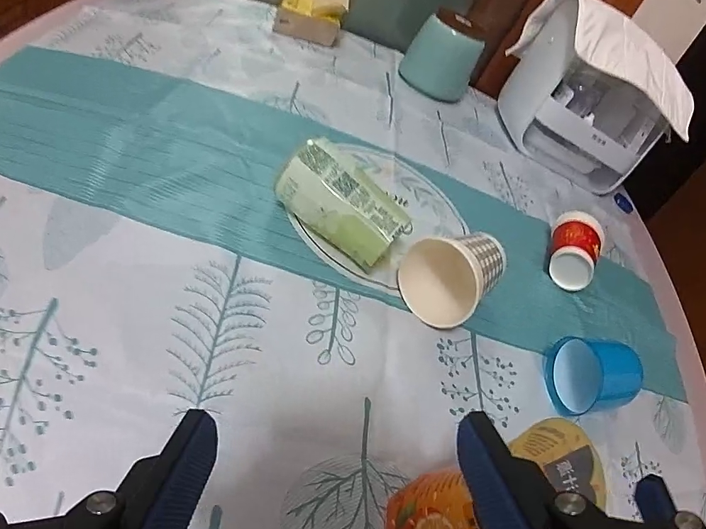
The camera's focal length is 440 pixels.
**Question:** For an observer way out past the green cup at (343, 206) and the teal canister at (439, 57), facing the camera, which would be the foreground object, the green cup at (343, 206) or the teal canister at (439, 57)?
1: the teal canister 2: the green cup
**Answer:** 1

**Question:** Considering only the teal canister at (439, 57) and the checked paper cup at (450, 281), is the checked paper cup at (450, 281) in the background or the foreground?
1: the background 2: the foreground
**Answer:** 2

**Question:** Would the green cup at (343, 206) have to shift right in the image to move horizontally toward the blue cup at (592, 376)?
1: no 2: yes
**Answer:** 2

